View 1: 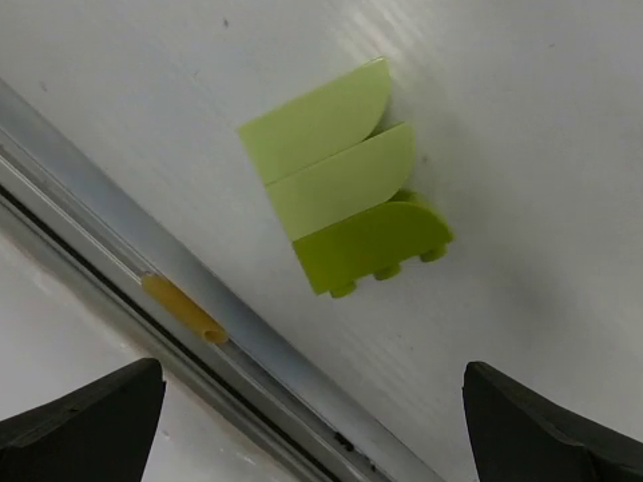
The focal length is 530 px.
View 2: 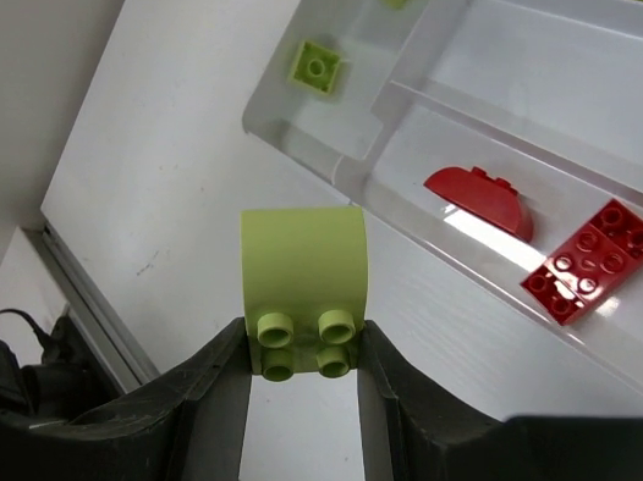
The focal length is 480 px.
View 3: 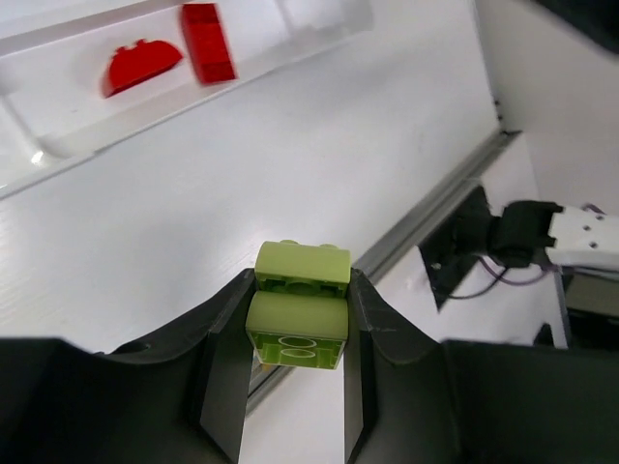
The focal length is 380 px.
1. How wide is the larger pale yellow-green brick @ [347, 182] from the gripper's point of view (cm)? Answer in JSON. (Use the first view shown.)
{"value_cm": 1.9}
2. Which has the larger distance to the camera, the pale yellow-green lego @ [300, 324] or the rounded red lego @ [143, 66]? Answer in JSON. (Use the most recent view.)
{"value": "rounded red lego"}
